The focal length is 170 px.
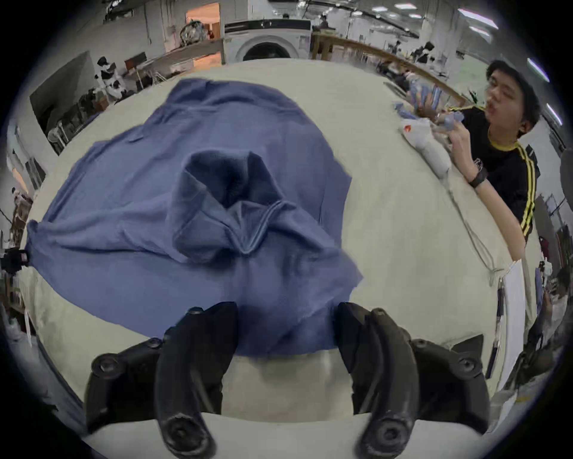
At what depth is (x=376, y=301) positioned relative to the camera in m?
0.109

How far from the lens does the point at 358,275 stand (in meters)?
0.116

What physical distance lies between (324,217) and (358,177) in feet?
0.270

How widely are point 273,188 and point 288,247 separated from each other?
3.9 centimetres

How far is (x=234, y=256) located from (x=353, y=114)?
29.3 centimetres

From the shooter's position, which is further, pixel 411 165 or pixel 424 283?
pixel 411 165

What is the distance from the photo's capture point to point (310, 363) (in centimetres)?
9.0

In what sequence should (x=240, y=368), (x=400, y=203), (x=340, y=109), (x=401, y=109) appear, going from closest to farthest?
(x=240, y=368) → (x=400, y=203) → (x=340, y=109) → (x=401, y=109)

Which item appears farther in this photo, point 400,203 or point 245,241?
point 400,203

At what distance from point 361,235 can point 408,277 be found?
0.187 ft

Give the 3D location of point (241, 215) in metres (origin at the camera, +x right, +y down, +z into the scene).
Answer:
(-0.027, -0.009, 0.101)

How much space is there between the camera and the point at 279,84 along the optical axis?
296mm

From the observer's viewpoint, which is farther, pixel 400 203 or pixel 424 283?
pixel 400 203

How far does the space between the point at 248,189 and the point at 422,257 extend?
0.161 metres

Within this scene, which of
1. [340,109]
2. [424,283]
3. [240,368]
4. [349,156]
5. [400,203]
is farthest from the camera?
[340,109]

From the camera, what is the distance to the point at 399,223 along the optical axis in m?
0.140

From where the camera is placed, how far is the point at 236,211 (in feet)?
0.333

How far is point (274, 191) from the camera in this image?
10.7 cm

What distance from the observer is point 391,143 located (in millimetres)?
201

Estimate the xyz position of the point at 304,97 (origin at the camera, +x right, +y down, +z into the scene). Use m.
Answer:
(0.035, -0.249, 0.257)

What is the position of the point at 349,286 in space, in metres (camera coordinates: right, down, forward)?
(0.041, 0.036, 0.100)

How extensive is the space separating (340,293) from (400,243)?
84 mm

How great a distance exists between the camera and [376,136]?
206 millimetres
